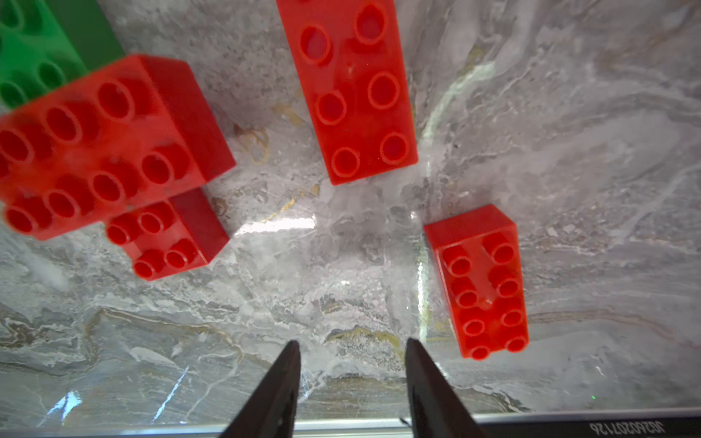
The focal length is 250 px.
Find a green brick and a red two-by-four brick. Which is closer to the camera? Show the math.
Green brick: pixel (59, 41), depth ~ 7.3 cm
Red two-by-four brick: pixel (473, 241), depth ~ 9.6 cm
Comparison: 7.3 < 9.6
Closer: green brick
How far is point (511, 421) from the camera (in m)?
0.17
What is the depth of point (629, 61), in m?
0.09
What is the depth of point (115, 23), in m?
0.09
